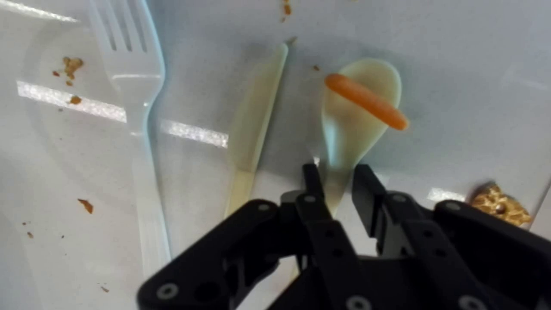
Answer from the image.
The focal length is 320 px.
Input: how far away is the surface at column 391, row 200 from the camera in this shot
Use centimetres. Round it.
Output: 13 centimetres
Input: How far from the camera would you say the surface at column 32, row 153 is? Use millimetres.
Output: 162 millimetres
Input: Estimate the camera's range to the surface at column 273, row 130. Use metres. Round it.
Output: 0.16 metres
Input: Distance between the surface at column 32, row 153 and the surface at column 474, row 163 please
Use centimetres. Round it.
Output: 23 centimetres
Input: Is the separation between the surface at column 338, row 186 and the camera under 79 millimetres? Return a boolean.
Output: False
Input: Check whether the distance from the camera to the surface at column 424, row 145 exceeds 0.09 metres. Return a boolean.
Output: True
